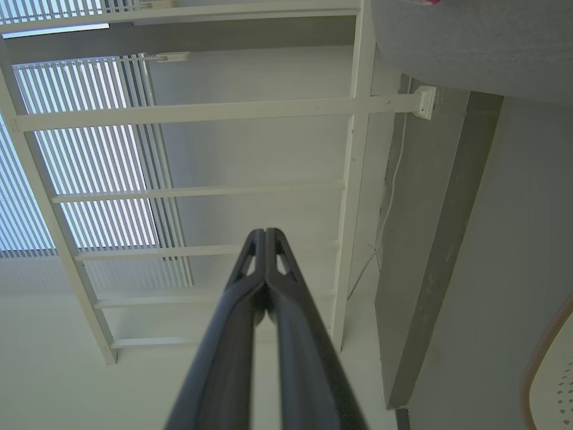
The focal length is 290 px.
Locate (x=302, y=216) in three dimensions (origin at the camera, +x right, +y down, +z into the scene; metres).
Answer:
(0.061, 0.007, 1.114)

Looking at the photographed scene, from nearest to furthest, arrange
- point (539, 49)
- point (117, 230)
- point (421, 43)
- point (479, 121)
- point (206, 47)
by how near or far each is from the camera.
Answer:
point (539, 49)
point (421, 43)
point (479, 121)
point (206, 47)
point (117, 230)

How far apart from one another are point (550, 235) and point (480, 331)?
0.292 metres

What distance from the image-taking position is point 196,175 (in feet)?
3.269

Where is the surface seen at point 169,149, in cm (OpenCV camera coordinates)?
(-39.0, -21.9, 94.6)

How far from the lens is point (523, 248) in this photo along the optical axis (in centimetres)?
58.1

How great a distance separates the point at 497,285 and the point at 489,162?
0.260 m

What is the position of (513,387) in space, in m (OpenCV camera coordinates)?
(0.458, 0.349, 0.617)

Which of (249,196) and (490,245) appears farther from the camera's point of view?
(249,196)

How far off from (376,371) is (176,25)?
50.56 inches

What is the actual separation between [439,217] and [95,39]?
100.0 cm

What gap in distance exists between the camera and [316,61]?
0.883 metres

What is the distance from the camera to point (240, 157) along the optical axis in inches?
38.80

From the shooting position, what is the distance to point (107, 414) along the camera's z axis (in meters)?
1.034

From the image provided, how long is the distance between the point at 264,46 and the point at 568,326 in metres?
0.829

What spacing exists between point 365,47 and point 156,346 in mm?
1258

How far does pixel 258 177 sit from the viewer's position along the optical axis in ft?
3.363

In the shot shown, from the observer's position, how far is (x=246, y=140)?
0.961m

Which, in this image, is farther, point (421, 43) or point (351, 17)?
point (351, 17)

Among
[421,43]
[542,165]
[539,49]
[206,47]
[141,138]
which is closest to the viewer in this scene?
[539,49]

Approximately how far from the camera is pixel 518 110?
1.867ft

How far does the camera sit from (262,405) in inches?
38.92
